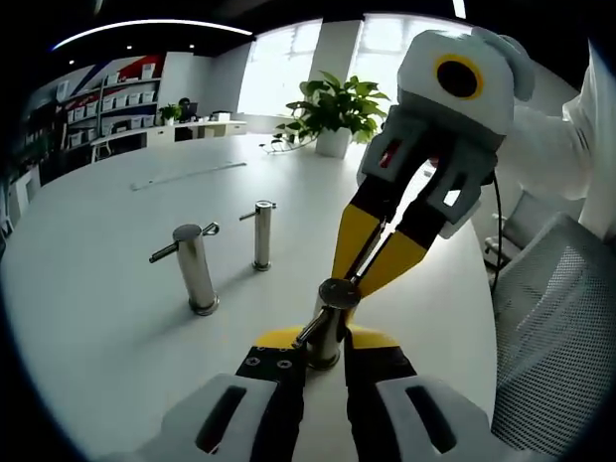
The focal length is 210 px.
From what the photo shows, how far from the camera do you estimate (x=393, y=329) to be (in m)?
0.150

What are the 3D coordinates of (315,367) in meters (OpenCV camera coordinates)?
(0.003, 0.086, 0.114)

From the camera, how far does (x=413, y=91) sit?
0.094 m

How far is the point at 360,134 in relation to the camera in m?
0.779

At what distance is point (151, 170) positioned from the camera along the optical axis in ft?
1.325

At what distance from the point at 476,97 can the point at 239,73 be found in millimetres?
4842

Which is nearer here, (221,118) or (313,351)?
(313,351)

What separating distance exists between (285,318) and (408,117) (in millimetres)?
169

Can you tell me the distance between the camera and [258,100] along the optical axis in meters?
3.292

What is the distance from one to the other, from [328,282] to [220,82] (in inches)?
215.73

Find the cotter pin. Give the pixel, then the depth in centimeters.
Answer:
[310, 329], 8.8 centimeters

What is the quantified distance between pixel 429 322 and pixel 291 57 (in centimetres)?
386.3

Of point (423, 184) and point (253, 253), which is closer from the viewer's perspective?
point (253, 253)

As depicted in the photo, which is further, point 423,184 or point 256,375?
point 423,184

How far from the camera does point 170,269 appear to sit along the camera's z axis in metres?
0.166

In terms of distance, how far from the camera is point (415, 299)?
0.183 metres

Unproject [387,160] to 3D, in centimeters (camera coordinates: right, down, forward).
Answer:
(4.8, -4.3, 11.7)

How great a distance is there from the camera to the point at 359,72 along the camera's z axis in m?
2.086
